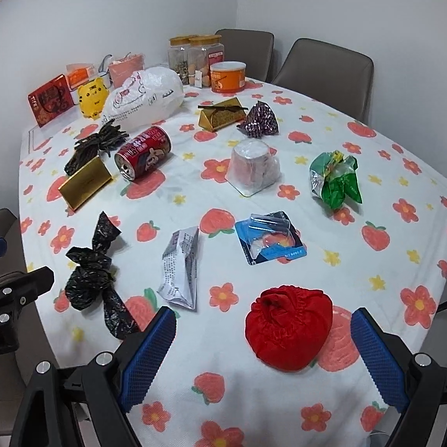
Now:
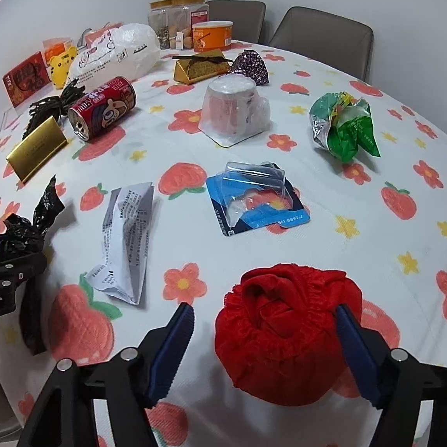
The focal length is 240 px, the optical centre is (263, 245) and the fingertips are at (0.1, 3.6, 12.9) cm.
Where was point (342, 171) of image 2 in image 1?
[332, 215]
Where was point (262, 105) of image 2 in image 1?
[274, 164]
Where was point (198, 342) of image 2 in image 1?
[234, 332]
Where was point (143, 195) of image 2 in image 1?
[193, 236]
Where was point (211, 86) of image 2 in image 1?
[235, 149]
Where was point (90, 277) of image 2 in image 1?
[158, 290]
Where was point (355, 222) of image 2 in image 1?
[339, 254]
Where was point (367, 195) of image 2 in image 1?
[350, 233]
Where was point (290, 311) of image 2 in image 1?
[286, 313]
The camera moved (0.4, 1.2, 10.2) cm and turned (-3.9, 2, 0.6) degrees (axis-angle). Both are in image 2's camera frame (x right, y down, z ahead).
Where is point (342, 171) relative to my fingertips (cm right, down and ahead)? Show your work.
In image 1: (332, 215)
Lens distortion: too large to triangulate
Estimated depth ≈ 24.8 cm
Right of the camera ≈ 8.9 cm
Down from the camera ≈ -8.3 cm
Offset = (right, down, depth) - fingertips = (8.9, -8.3, 24.8) - (0.1, 3.6, 12.9) = (8.8, -11.9, 11.9) cm
Is that point where the fingertips would close? no
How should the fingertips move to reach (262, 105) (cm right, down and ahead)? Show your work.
In image 1: (274, 164)
Lens distortion: too large to triangulate
Estimated depth ≈ 23.9 cm
Right of the camera ≈ 0.0 cm
Down from the camera ≈ -15.9 cm
Offset = (right, down, depth) - fingertips = (0.0, -15.9, 23.9) - (0.1, 3.6, 12.9) = (-0.1, -19.5, 11.0) cm
Is that point where the fingertips would close? no
